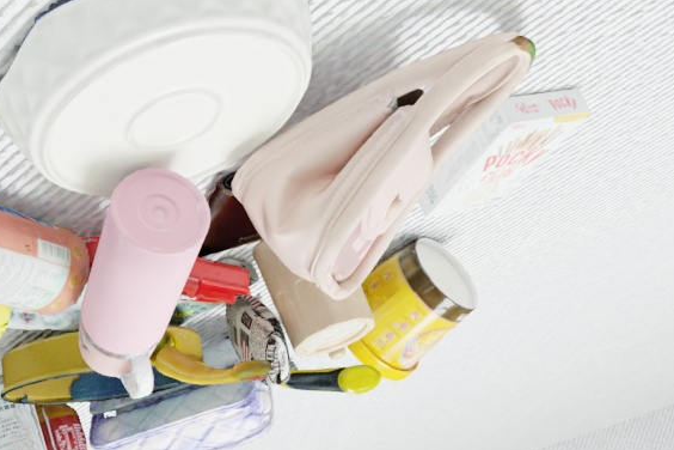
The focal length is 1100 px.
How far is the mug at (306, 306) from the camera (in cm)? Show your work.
Edge pixels: (262, 241), (313, 357)
Real size parallel to the image plane ~ 11.8 cm
Size in pixels = sqrt((313 - 262)**2 + (357 - 241)**2) = 127 px
Distance = focal length * real size / size in pixels = 1100 * 11.8 / 127 = 102.2 cm
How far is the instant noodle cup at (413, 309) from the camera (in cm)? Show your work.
Edge pixels: (455, 257), (356, 357)
Real size parallel to the image plane ~ 14.6 cm
Size in pixels = sqrt((455 - 356)**2 + (357 - 257)**2) = 141 px
Distance = focal length * real size / size in pixels = 1100 * 14.6 / 141 = 113.9 cm
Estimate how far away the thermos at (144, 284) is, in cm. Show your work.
Edge pixels: (175, 171), (103, 376)
Real size parallel to the image plane ~ 15.2 cm
Size in pixels = sqrt((175 - 103)**2 + (376 - 171)**2) = 217 px
Distance = focal length * real size / size in pixels = 1100 * 15.2 / 217 = 77.1 cm
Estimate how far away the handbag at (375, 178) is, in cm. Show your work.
Edge pixels: (506, 32), (306, 282)
Real size parallel to the image plane ~ 23.1 cm
Size in pixels = sqrt((506 - 306)**2 + (282 - 32)**2) = 320 px
Distance = focal length * real size / size in pixels = 1100 * 23.1 / 320 = 79.4 cm
